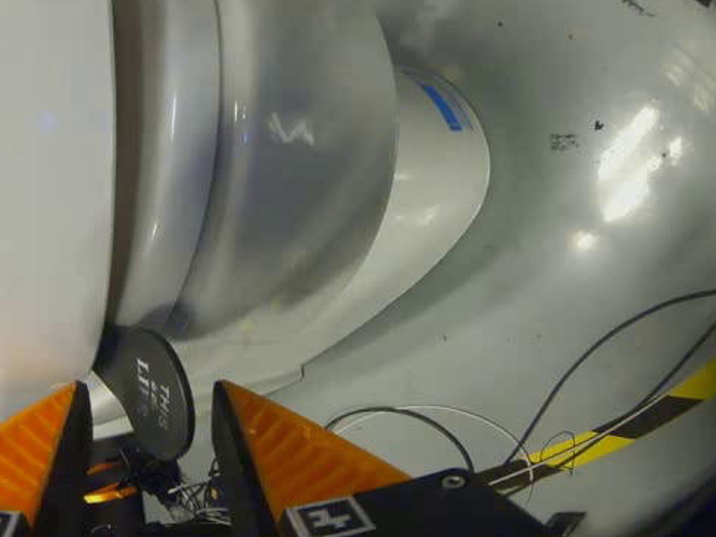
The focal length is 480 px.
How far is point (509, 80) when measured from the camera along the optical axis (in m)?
0.386

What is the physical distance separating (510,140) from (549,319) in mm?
171

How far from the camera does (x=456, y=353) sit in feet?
1.456

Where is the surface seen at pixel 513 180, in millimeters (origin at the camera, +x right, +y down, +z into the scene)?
(139, -77, 398)

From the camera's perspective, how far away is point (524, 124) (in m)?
0.386

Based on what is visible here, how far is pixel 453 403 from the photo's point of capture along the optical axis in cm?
44.5

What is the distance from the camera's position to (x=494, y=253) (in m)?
0.414

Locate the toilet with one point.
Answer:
(215,112)

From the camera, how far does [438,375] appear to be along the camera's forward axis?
0.457 m

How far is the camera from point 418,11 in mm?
429

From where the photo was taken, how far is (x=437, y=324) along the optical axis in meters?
0.458

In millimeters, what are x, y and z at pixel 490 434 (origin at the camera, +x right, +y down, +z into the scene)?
(138, 175, 418)
